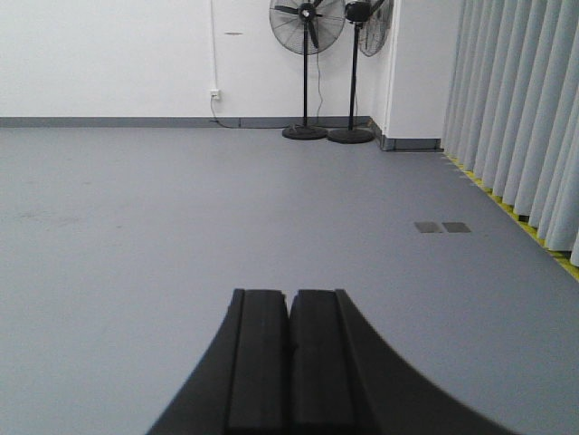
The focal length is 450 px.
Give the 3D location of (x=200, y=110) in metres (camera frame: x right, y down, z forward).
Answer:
(-0.788, -0.829, 3.954)

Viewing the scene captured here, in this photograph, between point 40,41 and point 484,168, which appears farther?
point 40,41

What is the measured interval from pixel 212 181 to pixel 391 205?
43.11 inches

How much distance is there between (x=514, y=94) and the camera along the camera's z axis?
220.5 cm

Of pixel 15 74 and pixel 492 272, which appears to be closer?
pixel 492 272

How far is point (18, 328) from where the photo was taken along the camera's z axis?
1512 mm

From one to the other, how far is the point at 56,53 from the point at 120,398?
347.3 cm

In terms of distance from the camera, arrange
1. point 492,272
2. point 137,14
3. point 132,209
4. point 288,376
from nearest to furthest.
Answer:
point 288,376 < point 492,272 < point 132,209 < point 137,14

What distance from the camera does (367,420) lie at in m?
0.085

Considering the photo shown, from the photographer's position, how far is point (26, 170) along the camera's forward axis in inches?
117.33

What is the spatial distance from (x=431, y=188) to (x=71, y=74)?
10.307 feet

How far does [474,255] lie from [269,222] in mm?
953

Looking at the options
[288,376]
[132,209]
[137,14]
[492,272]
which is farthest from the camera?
[137,14]

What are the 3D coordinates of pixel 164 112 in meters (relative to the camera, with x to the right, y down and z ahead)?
(-1.111, -0.809, 3.977)

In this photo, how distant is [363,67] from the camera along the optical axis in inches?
145.55

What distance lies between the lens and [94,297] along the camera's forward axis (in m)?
1.669

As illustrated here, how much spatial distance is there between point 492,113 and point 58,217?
7.727 ft

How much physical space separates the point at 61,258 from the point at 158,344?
774 mm

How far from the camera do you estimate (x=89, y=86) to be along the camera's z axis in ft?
12.829

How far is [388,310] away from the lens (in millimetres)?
1593

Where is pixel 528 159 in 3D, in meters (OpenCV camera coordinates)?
(1.079, -0.201, 2.051)

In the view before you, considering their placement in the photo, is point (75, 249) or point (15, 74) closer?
point (75, 249)

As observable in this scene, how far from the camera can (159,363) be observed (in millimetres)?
1362
